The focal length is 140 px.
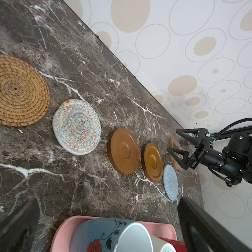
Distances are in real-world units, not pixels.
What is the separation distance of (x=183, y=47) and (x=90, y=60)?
12.01 inches

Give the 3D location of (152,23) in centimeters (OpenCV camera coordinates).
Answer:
(7.3, -27.3, 41.4)

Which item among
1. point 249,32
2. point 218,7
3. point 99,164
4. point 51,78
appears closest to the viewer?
point 51,78

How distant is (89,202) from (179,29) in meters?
0.48

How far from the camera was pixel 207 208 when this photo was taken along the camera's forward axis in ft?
2.52

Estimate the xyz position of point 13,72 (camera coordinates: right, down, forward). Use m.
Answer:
(-0.175, -0.077, 0.198)

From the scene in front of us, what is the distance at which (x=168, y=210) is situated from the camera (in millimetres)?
462

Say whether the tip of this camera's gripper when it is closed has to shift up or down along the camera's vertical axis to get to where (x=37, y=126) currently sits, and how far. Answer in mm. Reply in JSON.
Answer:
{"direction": "up", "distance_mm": 51}

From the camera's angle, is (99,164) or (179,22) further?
(179,22)

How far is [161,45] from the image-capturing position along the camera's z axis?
0.47 meters

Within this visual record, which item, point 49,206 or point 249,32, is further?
point 249,32

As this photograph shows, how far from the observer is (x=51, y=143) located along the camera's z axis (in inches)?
8.79

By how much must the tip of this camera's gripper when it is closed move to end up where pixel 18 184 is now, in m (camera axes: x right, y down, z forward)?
(-0.134, 0.023, 0.082)

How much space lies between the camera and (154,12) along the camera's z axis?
392 mm

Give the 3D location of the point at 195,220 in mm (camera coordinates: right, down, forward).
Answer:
(37, 49, 83)

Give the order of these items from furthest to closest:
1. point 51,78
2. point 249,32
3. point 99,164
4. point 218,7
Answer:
point 249,32, point 218,7, point 99,164, point 51,78

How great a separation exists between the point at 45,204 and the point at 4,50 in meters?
0.23

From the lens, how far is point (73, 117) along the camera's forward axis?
0.26m

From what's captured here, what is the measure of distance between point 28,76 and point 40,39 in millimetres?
89

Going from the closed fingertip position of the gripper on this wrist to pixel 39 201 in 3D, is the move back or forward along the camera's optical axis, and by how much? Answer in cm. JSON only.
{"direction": "forward", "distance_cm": 9.8}

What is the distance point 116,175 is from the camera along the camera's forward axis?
1.068ft

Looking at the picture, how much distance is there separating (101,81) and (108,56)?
0.10 m

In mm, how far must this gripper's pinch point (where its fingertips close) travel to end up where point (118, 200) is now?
241

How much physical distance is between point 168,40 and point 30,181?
19.50 inches

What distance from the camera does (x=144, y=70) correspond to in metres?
0.54

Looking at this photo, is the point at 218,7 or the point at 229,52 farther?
the point at 229,52

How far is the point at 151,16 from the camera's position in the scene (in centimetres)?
40.0
